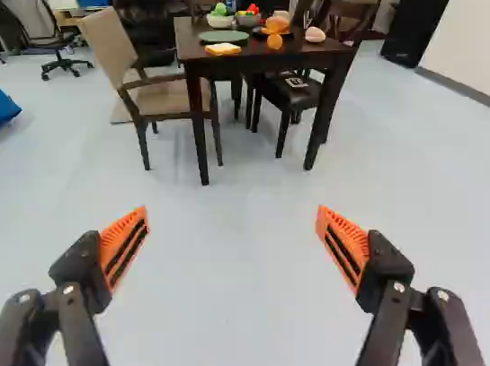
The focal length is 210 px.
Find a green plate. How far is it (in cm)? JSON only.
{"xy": [218, 36], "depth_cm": 106.9}
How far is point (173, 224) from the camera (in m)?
1.108
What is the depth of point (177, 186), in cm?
130.0
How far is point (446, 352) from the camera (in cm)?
7.9
